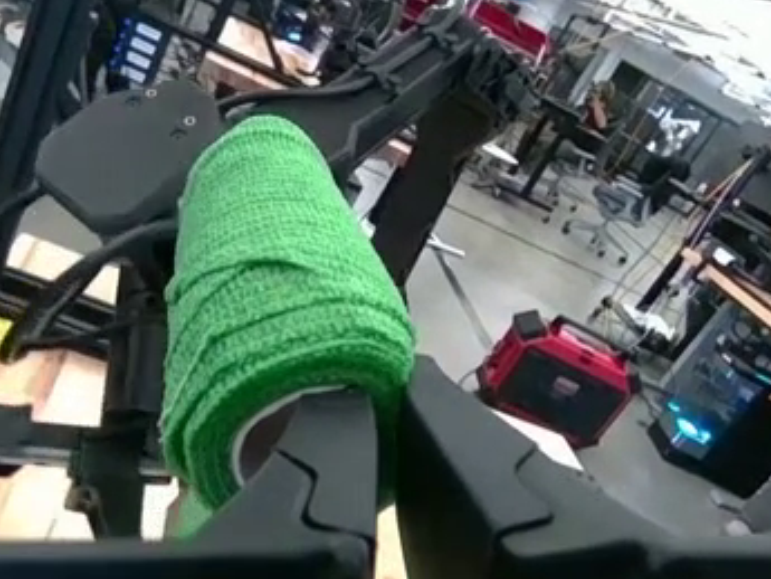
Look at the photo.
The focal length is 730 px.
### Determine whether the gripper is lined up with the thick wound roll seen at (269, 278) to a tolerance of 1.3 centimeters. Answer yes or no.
no

